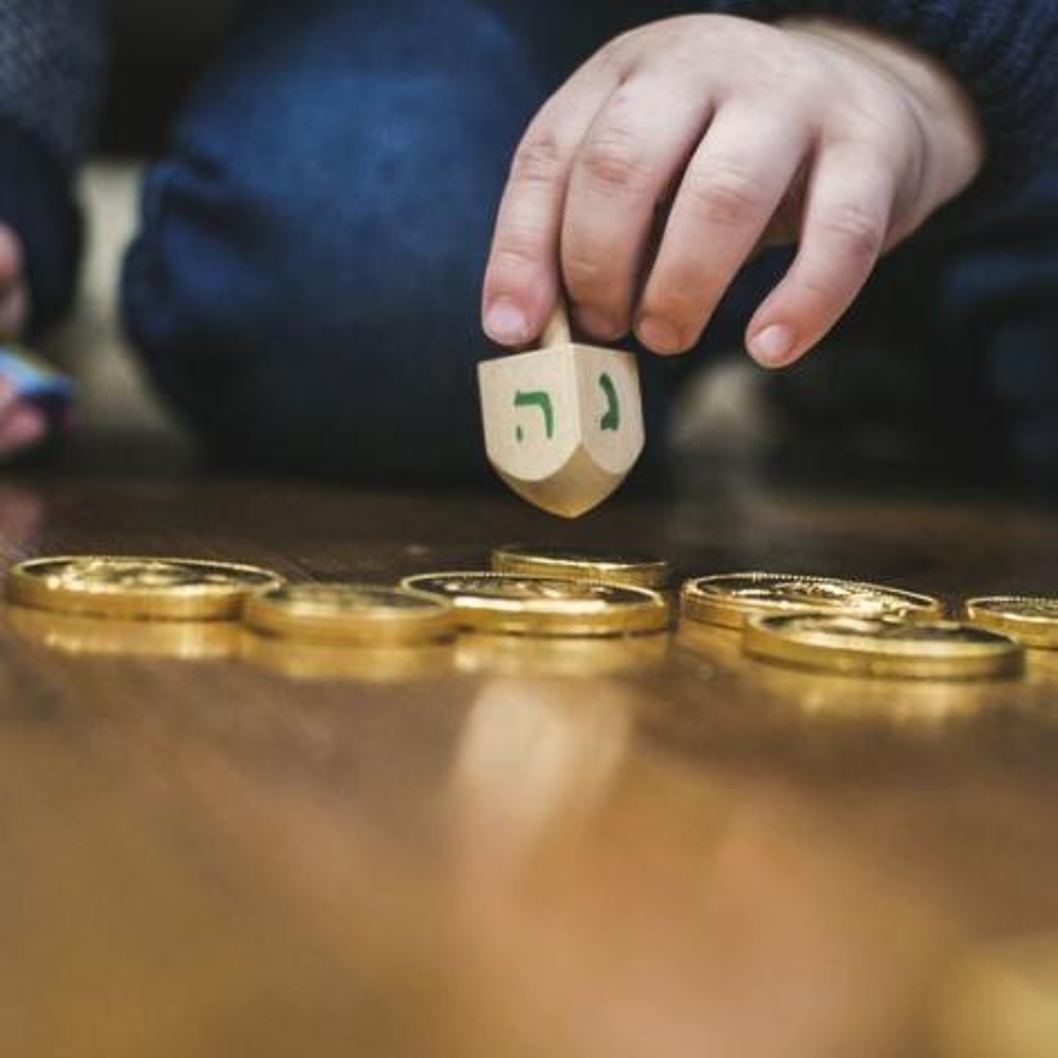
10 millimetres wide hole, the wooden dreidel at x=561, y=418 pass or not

No

